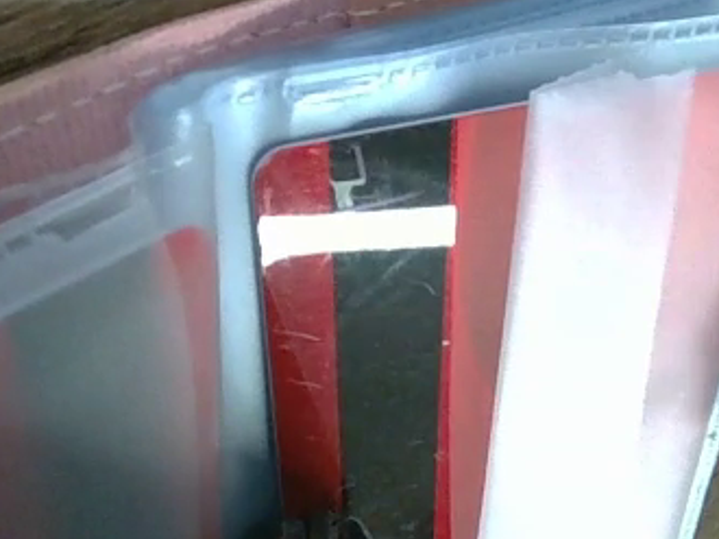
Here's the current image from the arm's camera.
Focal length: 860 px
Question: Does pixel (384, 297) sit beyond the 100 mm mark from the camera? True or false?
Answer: False.

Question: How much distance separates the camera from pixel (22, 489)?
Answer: About 6.6 cm.

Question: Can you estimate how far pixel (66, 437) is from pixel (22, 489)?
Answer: About 0.5 cm.

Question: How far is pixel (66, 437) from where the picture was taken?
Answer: About 6.7 cm.

